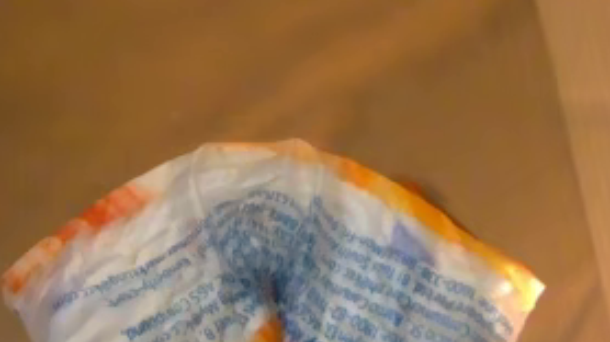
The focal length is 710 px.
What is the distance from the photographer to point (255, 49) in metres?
0.279

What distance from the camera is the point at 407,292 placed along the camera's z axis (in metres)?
0.073

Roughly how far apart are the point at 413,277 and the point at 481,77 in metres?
0.324

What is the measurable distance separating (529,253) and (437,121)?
11.1cm

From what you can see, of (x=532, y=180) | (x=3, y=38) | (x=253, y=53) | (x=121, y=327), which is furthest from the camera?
(x=532, y=180)

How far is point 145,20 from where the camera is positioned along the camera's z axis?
245mm

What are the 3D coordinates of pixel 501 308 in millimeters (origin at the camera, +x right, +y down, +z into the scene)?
(20, 14, 75)

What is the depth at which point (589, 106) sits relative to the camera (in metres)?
0.420

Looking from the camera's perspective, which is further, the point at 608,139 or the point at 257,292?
the point at 608,139

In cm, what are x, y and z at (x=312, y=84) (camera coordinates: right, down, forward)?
(0.3, -3.7, 30.1)

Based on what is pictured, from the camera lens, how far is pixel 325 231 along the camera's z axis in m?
0.075

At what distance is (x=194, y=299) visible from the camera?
0.071 metres

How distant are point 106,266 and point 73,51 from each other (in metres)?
0.171

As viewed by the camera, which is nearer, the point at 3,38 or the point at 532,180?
the point at 3,38

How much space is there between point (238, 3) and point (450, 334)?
21.9cm

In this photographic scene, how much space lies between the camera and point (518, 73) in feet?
1.322

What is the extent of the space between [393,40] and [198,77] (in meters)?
0.113

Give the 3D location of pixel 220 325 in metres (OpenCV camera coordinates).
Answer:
(-0.008, 0.015, 0.070)

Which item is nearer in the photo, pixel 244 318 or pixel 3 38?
pixel 244 318

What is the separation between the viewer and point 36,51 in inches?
8.60

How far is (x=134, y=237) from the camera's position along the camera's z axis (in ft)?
0.239

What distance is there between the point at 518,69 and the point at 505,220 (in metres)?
0.085

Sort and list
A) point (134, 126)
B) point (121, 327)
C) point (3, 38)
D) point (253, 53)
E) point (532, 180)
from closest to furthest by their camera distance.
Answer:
point (121, 327)
point (3, 38)
point (134, 126)
point (253, 53)
point (532, 180)
